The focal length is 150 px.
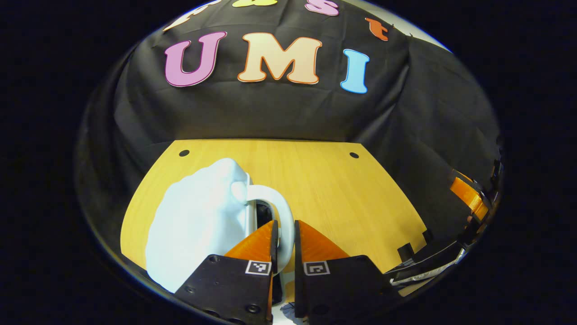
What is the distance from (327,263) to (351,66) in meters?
0.763

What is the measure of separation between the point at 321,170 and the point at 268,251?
19.89 inches

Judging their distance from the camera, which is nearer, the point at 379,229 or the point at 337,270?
the point at 337,270

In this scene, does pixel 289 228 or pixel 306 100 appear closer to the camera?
pixel 289 228

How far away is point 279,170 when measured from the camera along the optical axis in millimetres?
535

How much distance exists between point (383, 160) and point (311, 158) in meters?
0.508

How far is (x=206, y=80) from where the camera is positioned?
1.385ft

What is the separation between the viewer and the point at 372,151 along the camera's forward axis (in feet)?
2.592

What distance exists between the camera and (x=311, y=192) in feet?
1.527

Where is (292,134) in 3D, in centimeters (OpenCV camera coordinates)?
(2.1, -17.9, 70.8)

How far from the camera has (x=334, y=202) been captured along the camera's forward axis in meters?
0.442

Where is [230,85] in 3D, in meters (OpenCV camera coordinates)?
(-0.239, -0.376, 0.472)

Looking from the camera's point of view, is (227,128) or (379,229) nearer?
(379,229)

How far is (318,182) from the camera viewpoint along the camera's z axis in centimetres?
51.0

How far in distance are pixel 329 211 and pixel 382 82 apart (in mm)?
797

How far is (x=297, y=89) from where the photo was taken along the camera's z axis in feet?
1.751

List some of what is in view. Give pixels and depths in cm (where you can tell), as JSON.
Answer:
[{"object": "pale blue suitcase lid", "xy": [198, 221]}, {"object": "tabletop", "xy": [325, 180], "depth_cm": 52.4}]

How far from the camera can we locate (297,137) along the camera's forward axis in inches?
28.51
